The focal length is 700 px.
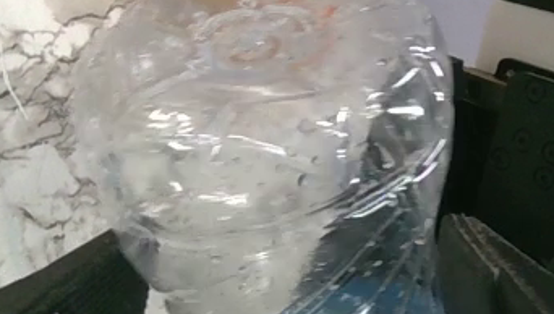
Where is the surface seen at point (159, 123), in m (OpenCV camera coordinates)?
(-0.020, -0.006, 0.121)

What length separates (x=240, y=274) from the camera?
13.1cm

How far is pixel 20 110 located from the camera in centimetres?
35.1

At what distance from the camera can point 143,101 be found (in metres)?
0.123

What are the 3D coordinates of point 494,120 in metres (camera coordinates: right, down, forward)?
(0.068, -0.011, 0.215)

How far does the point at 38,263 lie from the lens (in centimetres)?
34.1

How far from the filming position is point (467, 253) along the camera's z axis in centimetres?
12.1

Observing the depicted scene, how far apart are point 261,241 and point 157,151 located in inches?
0.99

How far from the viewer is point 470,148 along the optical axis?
0.728ft

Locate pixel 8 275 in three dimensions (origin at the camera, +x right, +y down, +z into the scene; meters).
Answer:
(-0.120, 0.053, 0.326)

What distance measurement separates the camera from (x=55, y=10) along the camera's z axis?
0.386 metres

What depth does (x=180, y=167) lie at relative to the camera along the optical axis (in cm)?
12.0

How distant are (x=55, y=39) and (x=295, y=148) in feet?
0.949

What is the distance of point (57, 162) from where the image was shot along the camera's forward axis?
364mm

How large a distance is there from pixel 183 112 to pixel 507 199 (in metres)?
0.121
